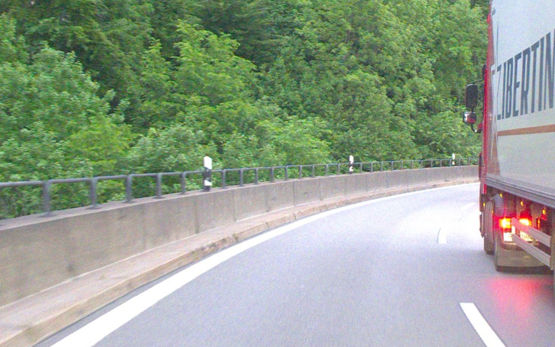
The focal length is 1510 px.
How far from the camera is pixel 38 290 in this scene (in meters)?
14.8

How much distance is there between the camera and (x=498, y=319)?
48.0 feet

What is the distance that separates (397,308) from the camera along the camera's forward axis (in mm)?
15449

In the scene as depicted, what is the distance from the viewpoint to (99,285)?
16329mm

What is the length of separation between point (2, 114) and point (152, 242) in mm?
59581

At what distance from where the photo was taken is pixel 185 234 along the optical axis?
2424 centimetres

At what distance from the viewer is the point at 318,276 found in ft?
63.3

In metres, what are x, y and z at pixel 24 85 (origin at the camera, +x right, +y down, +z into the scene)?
(-12.01, -4.16, 72.23)

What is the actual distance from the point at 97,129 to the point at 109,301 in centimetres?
5583

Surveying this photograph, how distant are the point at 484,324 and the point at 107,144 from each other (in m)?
57.0

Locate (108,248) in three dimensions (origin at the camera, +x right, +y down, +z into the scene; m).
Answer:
(-2.05, 0.91, 18.43)

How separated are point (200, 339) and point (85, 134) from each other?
196ft

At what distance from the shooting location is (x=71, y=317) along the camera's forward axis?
13012 millimetres

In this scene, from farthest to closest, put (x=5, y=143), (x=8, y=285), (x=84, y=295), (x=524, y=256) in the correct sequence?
1. (x=5, y=143)
2. (x=524, y=256)
3. (x=84, y=295)
4. (x=8, y=285)

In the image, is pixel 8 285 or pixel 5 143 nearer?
pixel 8 285

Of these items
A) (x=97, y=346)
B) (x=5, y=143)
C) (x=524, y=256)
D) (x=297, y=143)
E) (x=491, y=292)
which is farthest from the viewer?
(x=297, y=143)

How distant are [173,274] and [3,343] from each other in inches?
300

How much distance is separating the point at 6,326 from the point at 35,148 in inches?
2217

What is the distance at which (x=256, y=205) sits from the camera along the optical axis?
3301cm

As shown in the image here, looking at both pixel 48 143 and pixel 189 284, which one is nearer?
pixel 189 284

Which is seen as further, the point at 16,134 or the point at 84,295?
the point at 16,134

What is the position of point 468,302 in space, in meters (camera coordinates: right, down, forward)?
(2.09, 1.40, 16.44)

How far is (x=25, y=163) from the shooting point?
67098 mm
